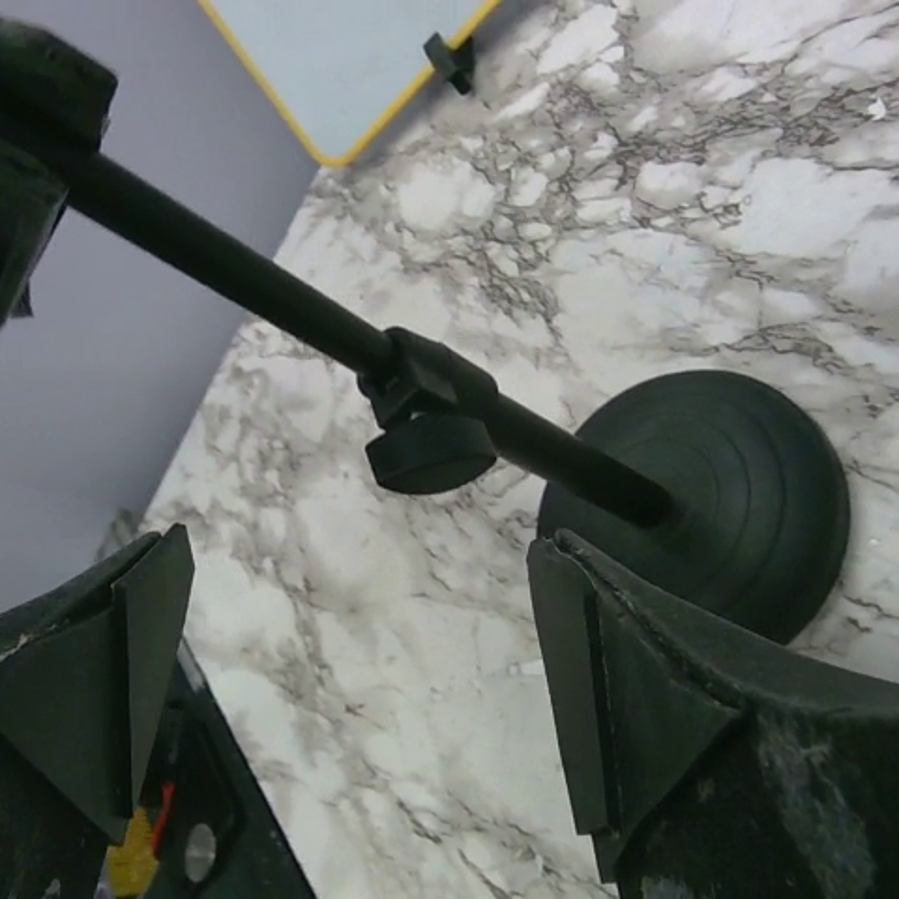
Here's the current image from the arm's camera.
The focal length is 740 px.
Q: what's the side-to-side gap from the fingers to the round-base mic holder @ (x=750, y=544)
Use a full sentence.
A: The lateral offset of the round-base mic holder @ (x=750, y=544) from the gripper fingertips is 11.8 cm to the right.
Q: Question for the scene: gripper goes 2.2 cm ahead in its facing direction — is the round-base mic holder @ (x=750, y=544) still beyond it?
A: Yep
